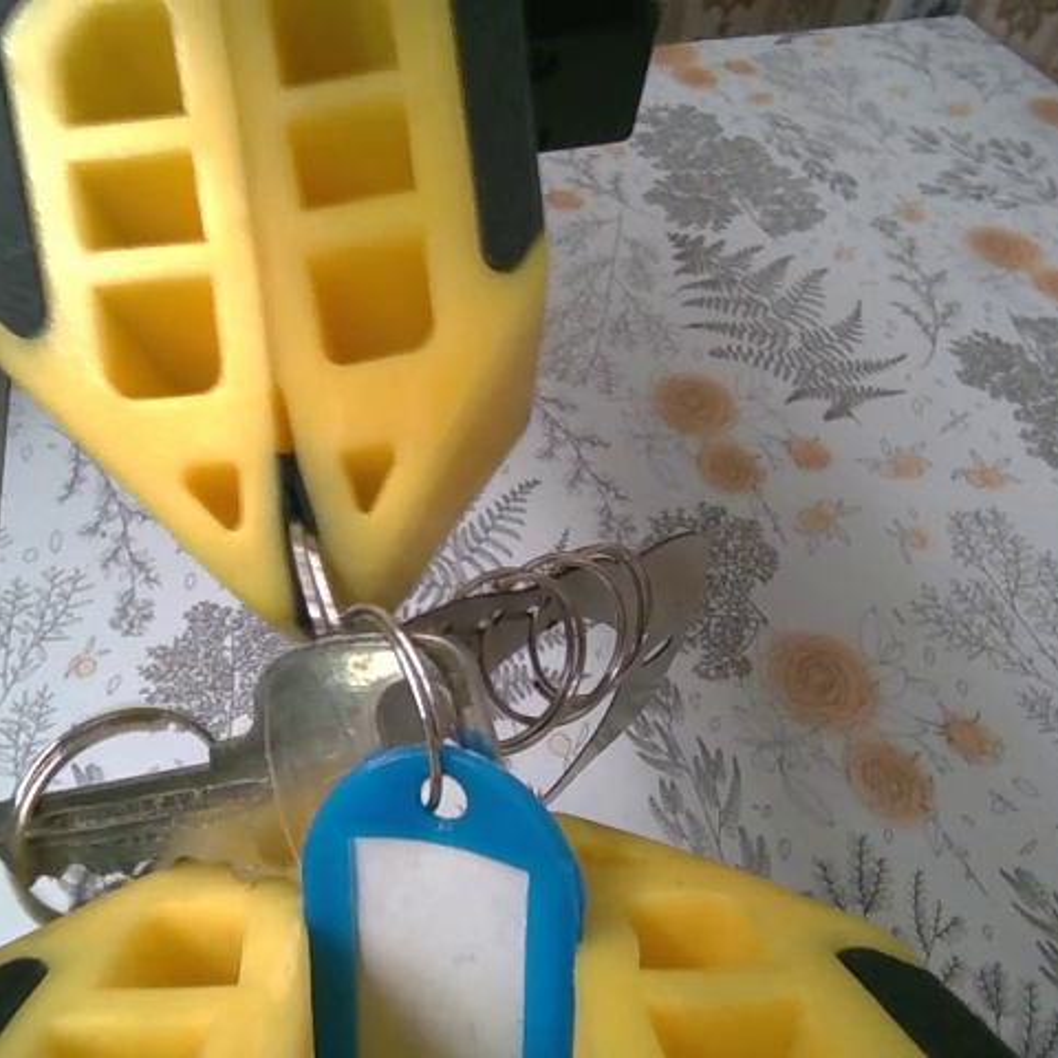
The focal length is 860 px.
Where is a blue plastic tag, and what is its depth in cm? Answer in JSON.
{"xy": [488, 880], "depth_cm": 6.9}
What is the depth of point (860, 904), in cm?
27.7
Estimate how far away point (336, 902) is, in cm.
7.0
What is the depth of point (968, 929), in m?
0.273
